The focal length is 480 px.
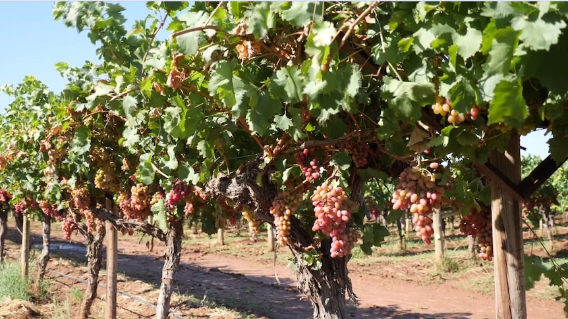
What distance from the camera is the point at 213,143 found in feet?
9.42

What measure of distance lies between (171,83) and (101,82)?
0.98 m

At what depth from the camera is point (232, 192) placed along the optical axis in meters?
3.20

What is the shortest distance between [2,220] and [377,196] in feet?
46.4

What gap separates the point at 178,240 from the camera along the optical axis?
19.5 feet

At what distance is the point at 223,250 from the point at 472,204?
19.8 metres

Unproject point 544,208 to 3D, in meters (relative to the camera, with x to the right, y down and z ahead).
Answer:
(10.37, 1.97, 18.98)

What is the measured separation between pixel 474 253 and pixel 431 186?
1529cm

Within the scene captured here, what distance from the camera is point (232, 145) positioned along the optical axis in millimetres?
3279

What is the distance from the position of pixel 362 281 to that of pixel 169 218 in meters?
9.26

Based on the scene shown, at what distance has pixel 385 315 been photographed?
9914 mm

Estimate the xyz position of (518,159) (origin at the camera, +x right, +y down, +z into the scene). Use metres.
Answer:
(1.04, 0.00, 2.12)

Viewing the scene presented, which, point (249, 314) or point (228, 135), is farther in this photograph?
point (249, 314)

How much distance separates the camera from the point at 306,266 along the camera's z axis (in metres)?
3.11

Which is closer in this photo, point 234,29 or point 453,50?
point 453,50

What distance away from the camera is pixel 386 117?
6.76ft

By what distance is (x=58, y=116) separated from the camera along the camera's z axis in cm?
411

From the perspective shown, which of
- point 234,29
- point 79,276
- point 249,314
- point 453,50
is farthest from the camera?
point 79,276

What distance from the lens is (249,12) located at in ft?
5.85

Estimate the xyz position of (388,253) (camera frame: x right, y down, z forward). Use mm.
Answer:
(4005, 3613, 18297)

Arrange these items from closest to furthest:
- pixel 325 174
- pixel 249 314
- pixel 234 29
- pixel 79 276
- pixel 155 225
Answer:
pixel 234 29, pixel 325 174, pixel 155 225, pixel 249 314, pixel 79 276

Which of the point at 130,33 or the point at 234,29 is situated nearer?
the point at 234,29

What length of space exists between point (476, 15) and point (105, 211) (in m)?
6.53
